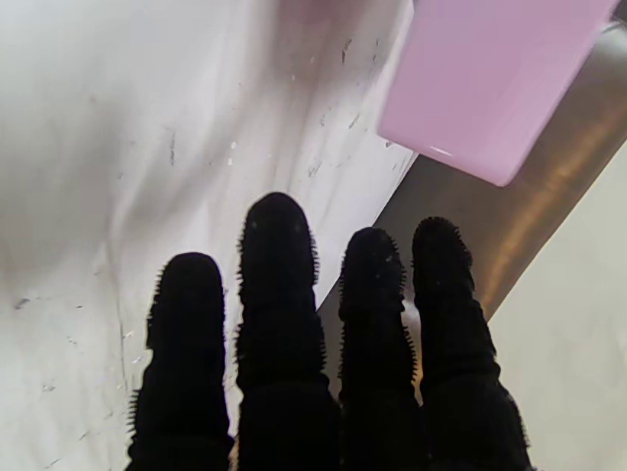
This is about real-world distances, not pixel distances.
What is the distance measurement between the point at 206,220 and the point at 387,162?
0.247 m

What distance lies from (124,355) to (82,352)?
36mm

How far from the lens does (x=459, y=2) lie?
14.3 cm

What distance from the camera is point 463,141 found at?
167 millimetres

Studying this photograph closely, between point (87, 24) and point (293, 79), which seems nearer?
point (87, 24)

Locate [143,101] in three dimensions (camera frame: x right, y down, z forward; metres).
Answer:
(-0.064, -0.051, 0.171)

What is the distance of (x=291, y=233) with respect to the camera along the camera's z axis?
0.336ft

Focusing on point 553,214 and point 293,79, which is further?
point 553,214

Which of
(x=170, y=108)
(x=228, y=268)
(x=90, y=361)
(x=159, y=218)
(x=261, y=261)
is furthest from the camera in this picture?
(x=228, y=268)

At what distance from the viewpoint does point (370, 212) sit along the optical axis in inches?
19.76

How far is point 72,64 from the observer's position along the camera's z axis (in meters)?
0.144

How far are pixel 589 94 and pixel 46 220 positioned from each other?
516 millimetres

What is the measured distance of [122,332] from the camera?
9.78 inches

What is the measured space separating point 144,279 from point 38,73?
12.0cm

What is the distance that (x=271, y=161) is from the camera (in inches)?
10.36

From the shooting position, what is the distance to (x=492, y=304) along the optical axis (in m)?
0.472

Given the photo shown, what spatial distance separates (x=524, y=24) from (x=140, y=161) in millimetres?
159

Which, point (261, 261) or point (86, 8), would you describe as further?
point (86, 8)

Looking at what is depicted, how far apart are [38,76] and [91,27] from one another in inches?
0.85

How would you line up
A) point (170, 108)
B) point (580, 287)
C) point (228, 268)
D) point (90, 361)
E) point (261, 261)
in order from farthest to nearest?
point (580, 287) → point (228, 268) → point (90, 361) → point (170, 108) → point (261, 261)

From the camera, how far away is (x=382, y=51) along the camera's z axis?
0.289 m

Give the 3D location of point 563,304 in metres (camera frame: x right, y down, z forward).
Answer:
(0.288, 0.080, 0.442)

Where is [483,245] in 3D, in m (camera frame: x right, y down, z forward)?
(0.206, 0.012, 0.479)
